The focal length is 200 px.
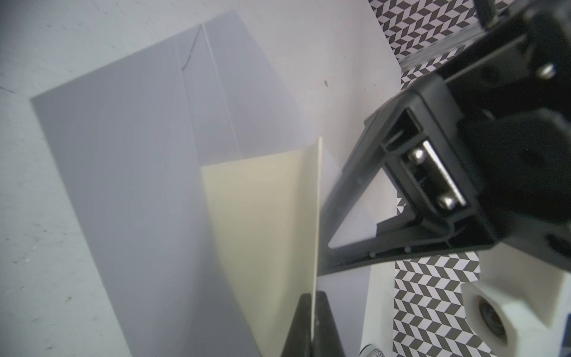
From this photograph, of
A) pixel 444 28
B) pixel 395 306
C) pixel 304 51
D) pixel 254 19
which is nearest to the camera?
pixel 254 19

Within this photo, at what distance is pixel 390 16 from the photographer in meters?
0.640

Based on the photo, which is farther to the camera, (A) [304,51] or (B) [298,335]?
(A) [304,51]

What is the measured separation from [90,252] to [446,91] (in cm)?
23.4

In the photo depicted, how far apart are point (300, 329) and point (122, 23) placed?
9.71 inches

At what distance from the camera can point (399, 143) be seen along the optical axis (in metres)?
0.088

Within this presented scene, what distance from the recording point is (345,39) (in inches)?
19.02

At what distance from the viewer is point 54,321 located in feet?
0.433

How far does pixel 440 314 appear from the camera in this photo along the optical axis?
473mm

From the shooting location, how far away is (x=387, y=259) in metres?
0.110

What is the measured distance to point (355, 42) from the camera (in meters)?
0.526

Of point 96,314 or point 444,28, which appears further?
point 444,28

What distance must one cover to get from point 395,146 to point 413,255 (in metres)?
0.057

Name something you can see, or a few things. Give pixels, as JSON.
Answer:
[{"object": "letter paper", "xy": [262, 222]}, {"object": "envelope", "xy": [123, 185]}]

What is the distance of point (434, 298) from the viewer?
488 millimetres

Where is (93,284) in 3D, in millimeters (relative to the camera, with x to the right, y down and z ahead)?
(-145, 71, 147)

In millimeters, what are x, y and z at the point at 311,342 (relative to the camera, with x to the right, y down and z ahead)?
(7, 48, 63)

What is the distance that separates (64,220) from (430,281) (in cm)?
66.0
